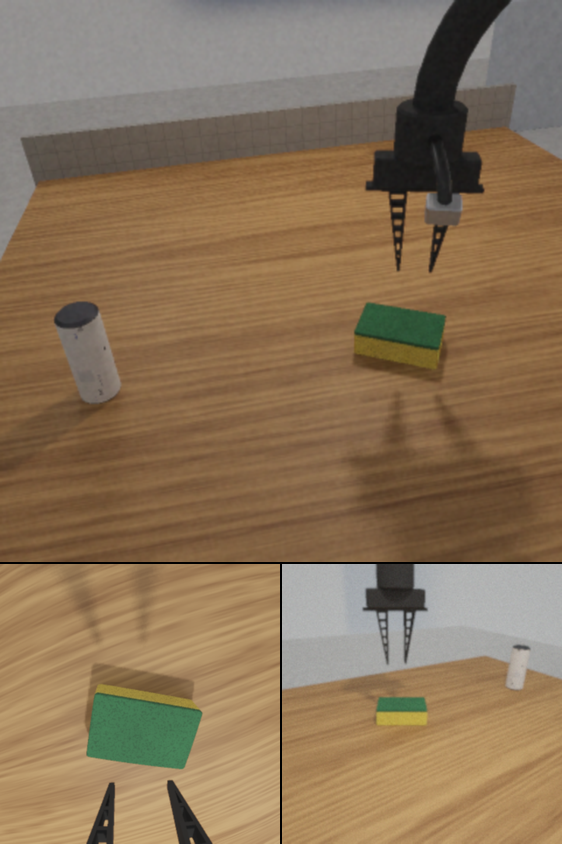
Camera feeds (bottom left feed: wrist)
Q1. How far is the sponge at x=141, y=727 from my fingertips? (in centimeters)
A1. 9.3cm

